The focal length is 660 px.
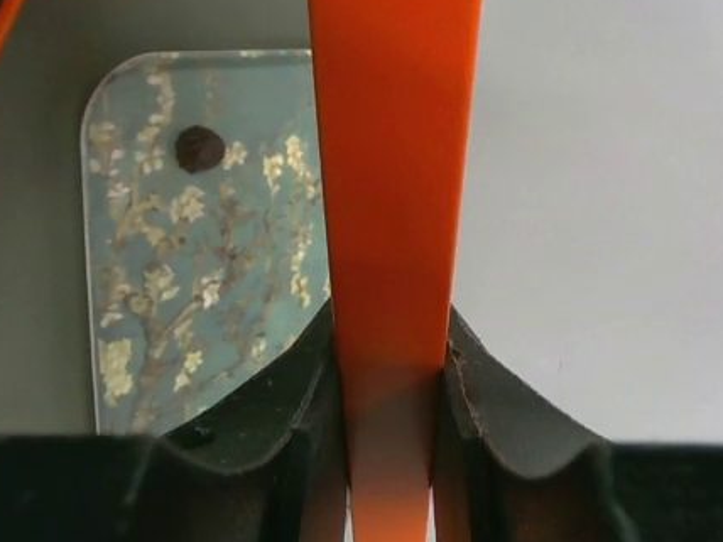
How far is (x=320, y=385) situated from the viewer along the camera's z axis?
0.319 ft

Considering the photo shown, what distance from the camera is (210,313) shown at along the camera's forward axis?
458 mm

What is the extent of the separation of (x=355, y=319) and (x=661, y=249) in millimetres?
506

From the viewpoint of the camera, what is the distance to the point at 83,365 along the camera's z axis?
0.39 m

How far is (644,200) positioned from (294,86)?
0.994ft

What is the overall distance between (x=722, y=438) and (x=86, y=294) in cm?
47.7

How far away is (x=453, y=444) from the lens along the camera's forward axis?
8.5cm

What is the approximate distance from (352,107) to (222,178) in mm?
373

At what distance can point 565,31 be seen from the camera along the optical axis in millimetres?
566

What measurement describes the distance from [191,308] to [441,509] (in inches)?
14.15

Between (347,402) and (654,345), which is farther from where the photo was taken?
(654,345)

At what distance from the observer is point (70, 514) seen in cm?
3.3

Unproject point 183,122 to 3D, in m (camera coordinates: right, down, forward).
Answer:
(-0.105, -0.088, 0.392)

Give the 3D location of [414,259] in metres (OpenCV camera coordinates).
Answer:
(0.007, -0.002, 0.084)

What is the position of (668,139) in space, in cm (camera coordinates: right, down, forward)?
(25.3, -10.9, 52.3)

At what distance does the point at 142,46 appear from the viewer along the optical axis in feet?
1.18

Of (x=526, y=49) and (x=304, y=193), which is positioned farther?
(x=526, y=49)

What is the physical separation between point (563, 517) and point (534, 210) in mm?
574

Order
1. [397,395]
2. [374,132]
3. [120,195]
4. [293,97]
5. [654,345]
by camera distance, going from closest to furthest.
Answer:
[374,132], [397,395], [120,195], [293,97], [654,345]

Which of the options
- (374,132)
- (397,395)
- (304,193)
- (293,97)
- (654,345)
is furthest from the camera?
(654,345)

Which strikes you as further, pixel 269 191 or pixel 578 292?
pixel 578 292

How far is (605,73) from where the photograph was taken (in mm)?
548

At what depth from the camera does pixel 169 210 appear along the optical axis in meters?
0.40
